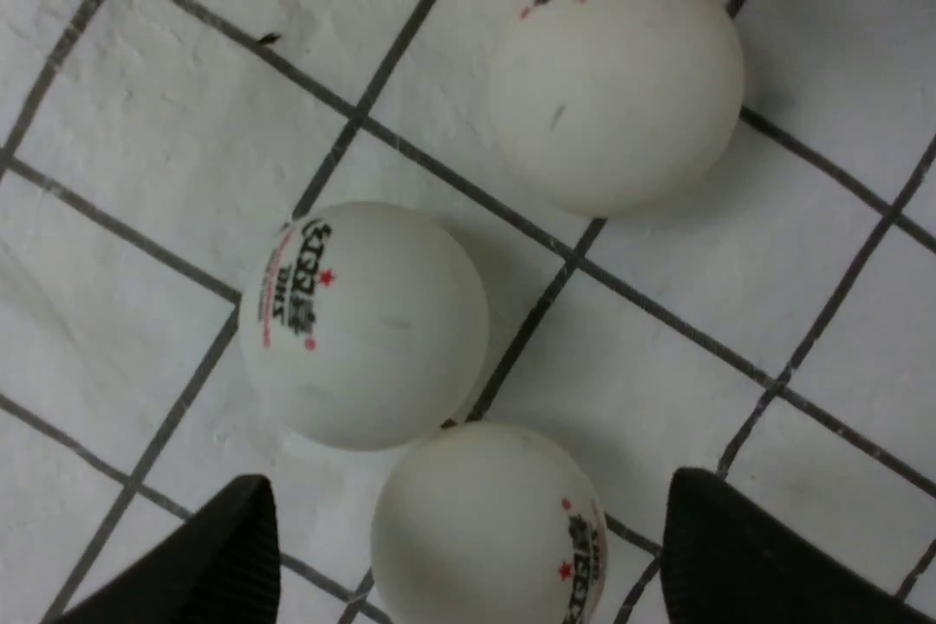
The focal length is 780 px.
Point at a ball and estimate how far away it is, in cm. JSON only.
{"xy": [362, 319], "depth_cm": 11.0}
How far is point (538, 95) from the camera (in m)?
0.114
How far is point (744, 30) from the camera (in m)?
0.147
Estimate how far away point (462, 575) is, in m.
0.118
